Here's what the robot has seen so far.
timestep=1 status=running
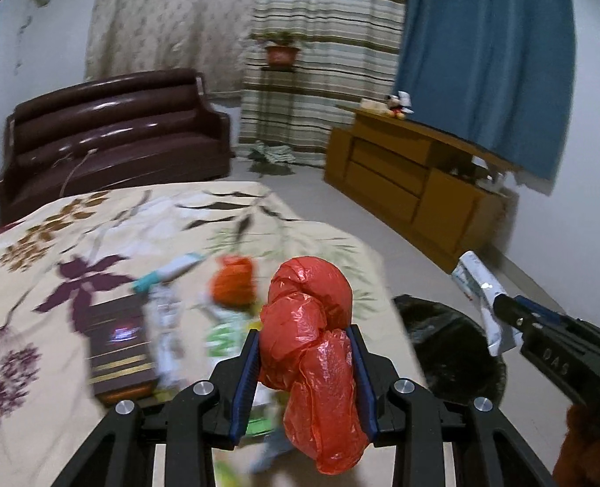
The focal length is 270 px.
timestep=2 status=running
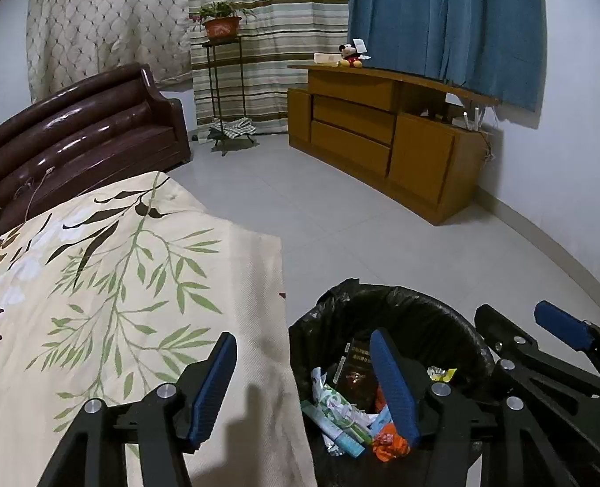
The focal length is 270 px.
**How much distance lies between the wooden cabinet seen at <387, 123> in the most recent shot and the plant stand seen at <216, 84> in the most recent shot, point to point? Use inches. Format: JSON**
{"result_in": 59.2}

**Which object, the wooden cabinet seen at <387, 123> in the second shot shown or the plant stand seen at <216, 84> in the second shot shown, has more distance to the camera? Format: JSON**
{"result": "plant stand"}

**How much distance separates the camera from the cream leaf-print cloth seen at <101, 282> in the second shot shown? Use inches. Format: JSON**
{"result_in": 7.2}

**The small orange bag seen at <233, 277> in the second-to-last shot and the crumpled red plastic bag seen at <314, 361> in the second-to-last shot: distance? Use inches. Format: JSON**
{"result_in": 5.5}

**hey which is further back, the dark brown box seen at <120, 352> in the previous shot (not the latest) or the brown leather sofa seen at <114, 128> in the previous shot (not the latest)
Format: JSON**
{"result": "brown leather sofa"}

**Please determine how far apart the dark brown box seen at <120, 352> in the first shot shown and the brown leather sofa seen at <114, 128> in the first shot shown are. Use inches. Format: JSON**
{"result_in": 90.4}

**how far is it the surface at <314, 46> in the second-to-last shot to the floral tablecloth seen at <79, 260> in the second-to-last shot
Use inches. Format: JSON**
{"result_in": 98.6}

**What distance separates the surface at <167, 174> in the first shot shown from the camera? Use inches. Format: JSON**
{"result_in": 68.8}

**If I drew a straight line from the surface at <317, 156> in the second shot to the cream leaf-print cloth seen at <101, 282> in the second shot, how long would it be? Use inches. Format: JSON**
{"result_in": 71.1}

